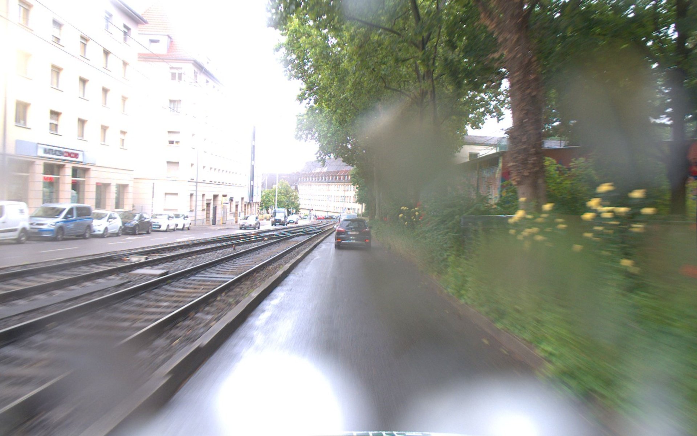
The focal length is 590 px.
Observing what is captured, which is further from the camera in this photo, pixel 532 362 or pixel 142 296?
pixel 142 296

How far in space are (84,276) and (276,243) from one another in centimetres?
1711

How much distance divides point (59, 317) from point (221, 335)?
3.41 m

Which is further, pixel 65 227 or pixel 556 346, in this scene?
pixel 65 227

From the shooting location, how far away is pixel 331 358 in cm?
728

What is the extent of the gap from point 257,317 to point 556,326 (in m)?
5.19

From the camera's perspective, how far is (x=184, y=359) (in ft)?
23.0

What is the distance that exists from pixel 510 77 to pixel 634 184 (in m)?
7.95

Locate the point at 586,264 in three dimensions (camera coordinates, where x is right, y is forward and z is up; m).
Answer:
(3.17, 7.97, -0.65)

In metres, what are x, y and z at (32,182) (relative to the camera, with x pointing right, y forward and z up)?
(-19.60, 35.71, 1.87)

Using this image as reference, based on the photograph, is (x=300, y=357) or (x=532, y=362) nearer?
(x=532, y=362)

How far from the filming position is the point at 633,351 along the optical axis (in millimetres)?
5345

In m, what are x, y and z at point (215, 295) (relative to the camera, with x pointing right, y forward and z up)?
(-3.03, 12.76, -1.67)

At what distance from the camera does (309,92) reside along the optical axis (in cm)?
4524

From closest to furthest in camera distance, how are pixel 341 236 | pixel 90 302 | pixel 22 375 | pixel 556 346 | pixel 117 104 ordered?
1. pixel 556 346
2. pixel 22 375
3. pixel 90 302
4. pixel 341 236
5. pixel 117 104

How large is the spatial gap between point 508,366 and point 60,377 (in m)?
5.10

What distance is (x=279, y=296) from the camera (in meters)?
12.3

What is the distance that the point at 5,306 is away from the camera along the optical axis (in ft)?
32.1

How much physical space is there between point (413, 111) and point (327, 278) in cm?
1893

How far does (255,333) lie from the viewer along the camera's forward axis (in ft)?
28.2

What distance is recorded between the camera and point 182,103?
2278 inches

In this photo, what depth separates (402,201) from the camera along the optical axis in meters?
31.6

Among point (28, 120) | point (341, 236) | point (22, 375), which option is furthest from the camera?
point (28, 120)
